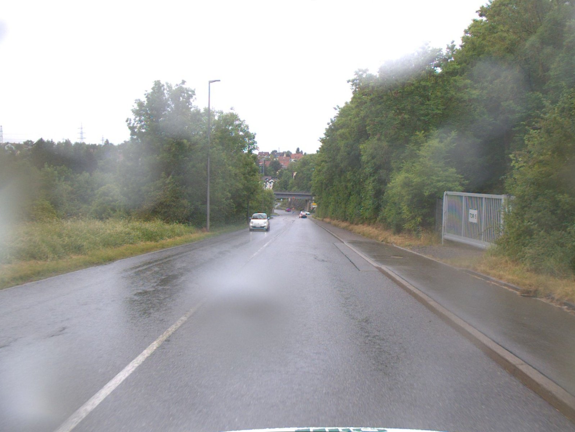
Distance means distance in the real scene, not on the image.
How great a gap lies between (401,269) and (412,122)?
2450 cm

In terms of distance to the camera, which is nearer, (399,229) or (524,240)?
(524,240)

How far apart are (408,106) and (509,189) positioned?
1952cm

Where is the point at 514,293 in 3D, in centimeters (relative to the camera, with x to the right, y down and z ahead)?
(456, 147, 1150)

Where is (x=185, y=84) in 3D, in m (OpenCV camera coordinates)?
(-7.03, -8.62, 40.21)

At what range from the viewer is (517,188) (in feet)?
51.4

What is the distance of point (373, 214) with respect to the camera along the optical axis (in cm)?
4235

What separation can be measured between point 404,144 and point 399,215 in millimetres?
4695

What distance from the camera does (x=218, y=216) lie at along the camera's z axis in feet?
180

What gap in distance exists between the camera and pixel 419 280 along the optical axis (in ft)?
39.7

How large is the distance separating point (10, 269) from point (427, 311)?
366 inches

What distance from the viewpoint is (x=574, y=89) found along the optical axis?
1303 centimetres

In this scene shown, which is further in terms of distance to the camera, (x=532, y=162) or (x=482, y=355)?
(x=532, y=162)

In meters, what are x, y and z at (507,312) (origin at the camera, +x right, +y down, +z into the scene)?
(3.32, 1.39, 8.63)

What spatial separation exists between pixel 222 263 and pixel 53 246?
4.64m

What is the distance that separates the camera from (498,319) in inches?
312

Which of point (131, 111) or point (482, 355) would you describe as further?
point (131, 111)

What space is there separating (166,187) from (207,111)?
12351 mm

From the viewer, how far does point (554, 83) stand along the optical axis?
2724 centimetres

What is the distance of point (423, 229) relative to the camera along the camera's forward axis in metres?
28.9

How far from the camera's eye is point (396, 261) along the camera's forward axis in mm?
17376

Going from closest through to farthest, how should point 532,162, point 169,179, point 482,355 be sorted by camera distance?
point 482,355, point 532,162, point 169,179

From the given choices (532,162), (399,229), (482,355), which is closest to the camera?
(482,355)
